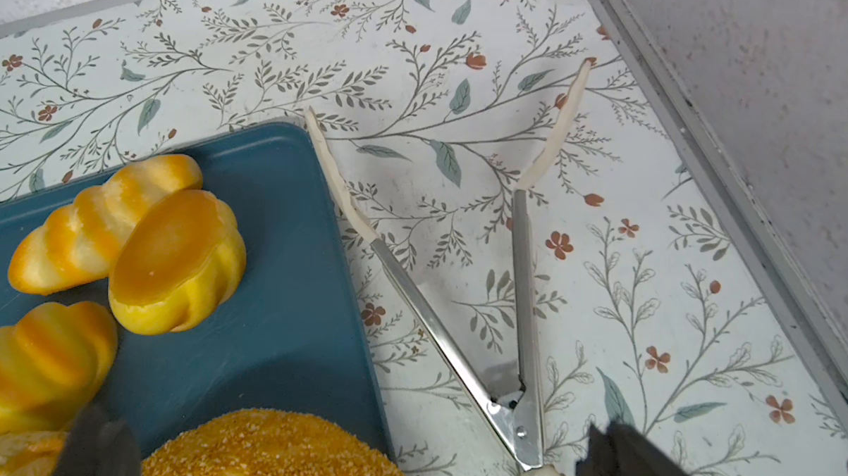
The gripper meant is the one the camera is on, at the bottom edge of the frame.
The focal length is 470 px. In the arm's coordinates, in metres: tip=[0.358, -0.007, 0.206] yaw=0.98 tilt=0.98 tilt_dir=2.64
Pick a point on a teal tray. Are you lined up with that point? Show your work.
Teal tray: at (276, 350)
Going straight down, the gripper lands at: (415, 459)
Error right in the image ≈ -0.081 m
Error up in the image ≈ 0.056 m
Image right, in the arm's axes = (cos(yaw), sin(yaw)) = (cos(0.98), sin(0.98)) = (0.557, 0.830)
Image up, in the arm's axes = (-sin(yaw), cos(yaw)) = (-0.830, 0.557)
Move = error right × image right + error up × image up = -0.081 × (0.557, 0.830) + 0.056 × (-0.830, 0.557) = (-0.092, -0.036) m
New position = tip + move = (0.358, -0.007) + (-0.092, -0.036) = (0.266, -0.043) m
Length of the move = √((-0.092)² + (-0.036)²) = 0.099 m
Lined up (within 0.02 m)? 0.099 ≥ 0.02, so no
